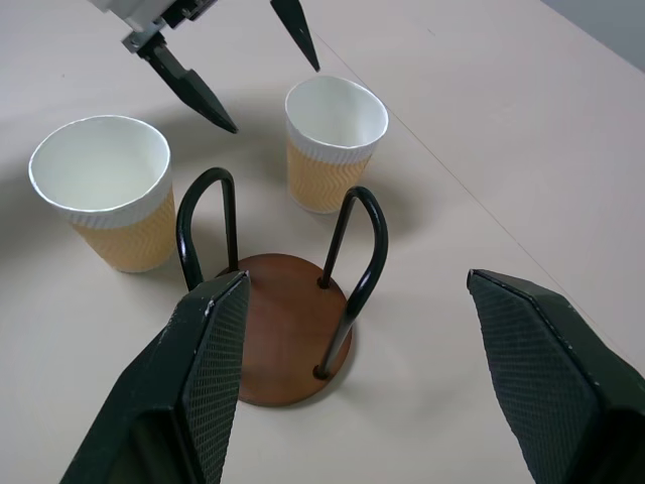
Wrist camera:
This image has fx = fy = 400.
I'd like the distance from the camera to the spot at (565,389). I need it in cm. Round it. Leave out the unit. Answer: 6
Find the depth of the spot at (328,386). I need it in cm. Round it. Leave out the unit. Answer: 26
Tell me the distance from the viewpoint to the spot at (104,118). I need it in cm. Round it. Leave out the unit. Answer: 24
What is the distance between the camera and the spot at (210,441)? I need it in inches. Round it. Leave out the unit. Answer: 3
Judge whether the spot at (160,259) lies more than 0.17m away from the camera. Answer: Yes.
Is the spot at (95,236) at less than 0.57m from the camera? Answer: Yes.
